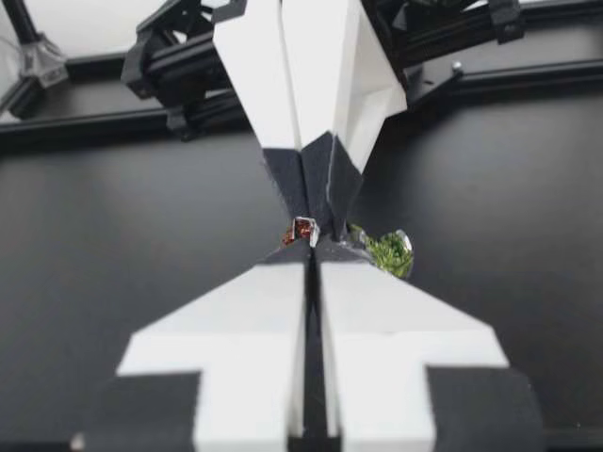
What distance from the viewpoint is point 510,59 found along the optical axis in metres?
0.648

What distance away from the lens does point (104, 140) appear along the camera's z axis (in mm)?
644

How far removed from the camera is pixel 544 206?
1.516 feet

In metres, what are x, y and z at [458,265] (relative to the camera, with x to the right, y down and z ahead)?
(0.098, 0.030, 0.428)

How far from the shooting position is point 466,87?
23.80 inches

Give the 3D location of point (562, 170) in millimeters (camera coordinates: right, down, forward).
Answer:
(199, -43, 492)

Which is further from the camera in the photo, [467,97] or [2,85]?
[2,85]

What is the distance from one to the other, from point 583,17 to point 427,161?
1.084 feet

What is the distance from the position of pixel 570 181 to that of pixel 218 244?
11.29 inches

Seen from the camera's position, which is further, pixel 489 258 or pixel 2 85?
pixel 2 85

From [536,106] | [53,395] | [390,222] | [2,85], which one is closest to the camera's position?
[53,395]

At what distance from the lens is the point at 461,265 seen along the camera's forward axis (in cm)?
42.8

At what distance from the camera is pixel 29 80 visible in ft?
2.518

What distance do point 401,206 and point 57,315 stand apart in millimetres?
277

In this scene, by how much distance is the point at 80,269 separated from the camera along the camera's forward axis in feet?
1.586

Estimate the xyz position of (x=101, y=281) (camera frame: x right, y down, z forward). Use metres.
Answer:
(-0.171, 0.046, 0.469)

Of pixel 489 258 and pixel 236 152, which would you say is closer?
pixel 489 258

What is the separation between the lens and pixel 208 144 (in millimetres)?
607

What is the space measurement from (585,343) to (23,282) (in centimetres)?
41.8

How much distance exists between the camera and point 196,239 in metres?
0.492

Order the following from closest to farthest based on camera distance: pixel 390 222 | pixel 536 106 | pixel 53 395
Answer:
pixel 53 395
pixel 390 222
pixel 536 106

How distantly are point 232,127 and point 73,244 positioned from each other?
0.665ft

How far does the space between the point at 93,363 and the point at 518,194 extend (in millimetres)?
339
